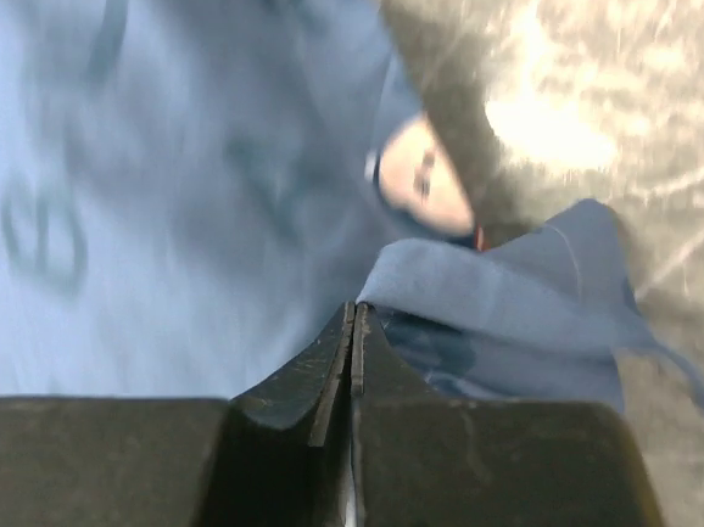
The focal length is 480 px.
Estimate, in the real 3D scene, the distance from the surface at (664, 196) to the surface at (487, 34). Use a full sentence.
The real-world distance between the surface at (664, 196) and the surface at (487, 34) is approximately 5.5in.
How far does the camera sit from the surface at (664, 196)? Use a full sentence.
Seen from the camera, the surface at (664, 196) lies at a depth of 9.5in.
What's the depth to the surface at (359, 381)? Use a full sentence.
From the lens, the surface at (359, 381) is about 3.4in away.
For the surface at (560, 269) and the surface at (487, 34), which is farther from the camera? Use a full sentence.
Of the pair the surface at (560, 269) and the surface at (487, 34), the one farther out is the surface at (487, 34).
